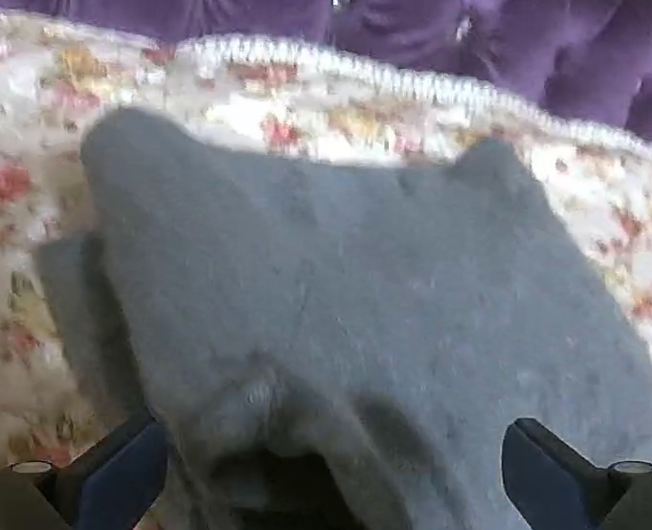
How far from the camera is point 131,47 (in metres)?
0.388

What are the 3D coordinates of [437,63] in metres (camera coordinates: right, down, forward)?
(0.079, -0.143, 0.488)

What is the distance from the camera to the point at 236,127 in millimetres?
350

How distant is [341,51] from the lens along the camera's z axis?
1.542ft

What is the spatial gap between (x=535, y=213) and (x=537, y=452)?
19.1 cm

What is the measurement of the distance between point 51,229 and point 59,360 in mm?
64

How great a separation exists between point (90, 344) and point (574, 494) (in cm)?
15.9

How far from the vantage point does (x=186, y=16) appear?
0.439 metres

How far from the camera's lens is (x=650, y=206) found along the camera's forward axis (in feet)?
1.487

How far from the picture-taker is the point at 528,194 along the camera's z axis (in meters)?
0.306

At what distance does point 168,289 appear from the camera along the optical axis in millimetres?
196

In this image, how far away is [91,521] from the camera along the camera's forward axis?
0.332 feet

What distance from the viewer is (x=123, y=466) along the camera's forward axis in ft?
0.377

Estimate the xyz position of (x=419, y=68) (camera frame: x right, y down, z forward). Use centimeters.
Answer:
(6.6, -13.9, 48.7)

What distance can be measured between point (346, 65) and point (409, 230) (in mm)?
229

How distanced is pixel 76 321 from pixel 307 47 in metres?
0.297

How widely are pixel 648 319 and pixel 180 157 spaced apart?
0.843 ft

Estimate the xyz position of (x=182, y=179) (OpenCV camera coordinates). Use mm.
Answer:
(-46, -27, 225)

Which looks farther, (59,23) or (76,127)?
(59,23)
